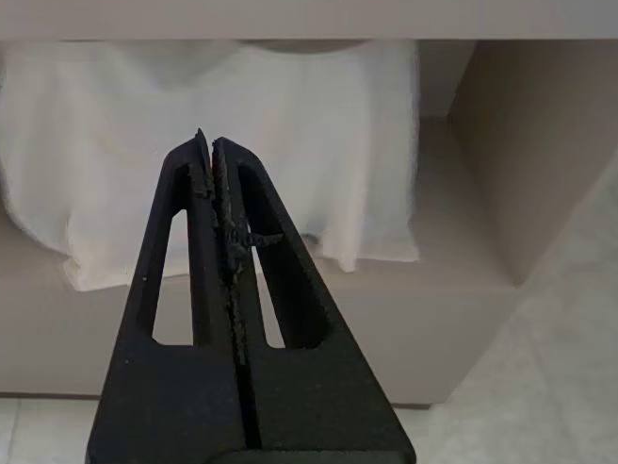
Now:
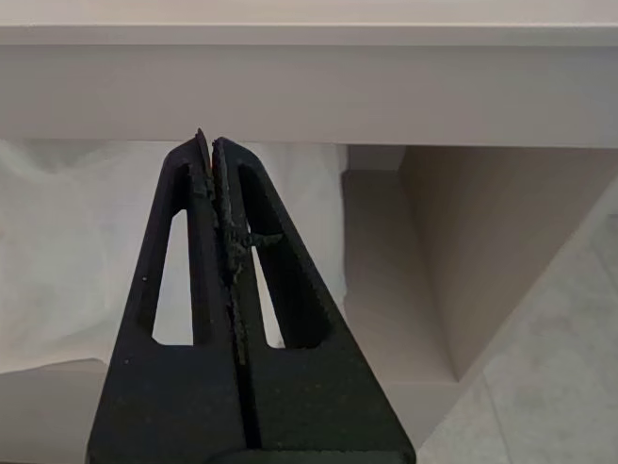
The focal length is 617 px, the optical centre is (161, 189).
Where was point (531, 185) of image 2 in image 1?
[589, 93]
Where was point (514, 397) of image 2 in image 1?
[551, 333]
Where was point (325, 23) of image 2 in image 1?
out of view
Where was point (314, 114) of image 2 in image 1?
[429, 5]
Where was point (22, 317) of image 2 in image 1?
[124, 235]
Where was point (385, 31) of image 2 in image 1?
out of view
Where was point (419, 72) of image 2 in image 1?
out of view
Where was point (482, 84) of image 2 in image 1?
out of view
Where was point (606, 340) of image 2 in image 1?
out of view
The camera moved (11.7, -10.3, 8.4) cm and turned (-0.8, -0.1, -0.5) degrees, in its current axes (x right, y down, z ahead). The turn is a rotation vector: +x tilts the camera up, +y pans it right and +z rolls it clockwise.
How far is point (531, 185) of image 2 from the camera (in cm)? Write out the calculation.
Same point in image 1: (589, 93)
Lens distortion: small
With the camera's turn undone = (589, 93) rotated by (0.8, 0.1, 0.5) degrees = (592, 88)
Parallax in y = 88 - 185 = -97 px
Pixels from centre = 88 - 189 = -101 px
Depth = (focal length * move down - pixels from centre * move ahead) / parallax = (617 * (-10.3) - (-101) * 8.4) / (-97) = (-6355.1 - (-848.4)) / (-97) = -5506.7 / (-97) = 56.8 cm
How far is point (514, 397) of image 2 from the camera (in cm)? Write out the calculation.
Same point in image 1: (551, 333)
Lens distortion: small
With the camera's turn undone = (551, 333) rotated by (0.8, 0.1, 0.5) degrees = (550, 327)
Parallax in y = 327 - 397 = -70 px
Pixels from centre = 327 - 189 = 138 px
Depth = (focal length * move down - pixels from centre * move ahead) / parallax = (617 * (-10.3) - 138 * 8.4) / (-70) = (-6355.1 - 1159.2) / (-70) = -7514.3 / (-70) = 107.3 cm
